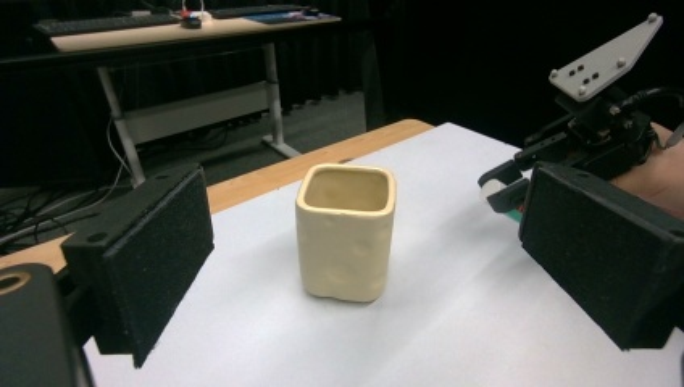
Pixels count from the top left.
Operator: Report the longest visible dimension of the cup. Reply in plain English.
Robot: It measures roughly 125 millimetres.
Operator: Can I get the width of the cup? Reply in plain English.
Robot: Best guess: 78 millimetres.
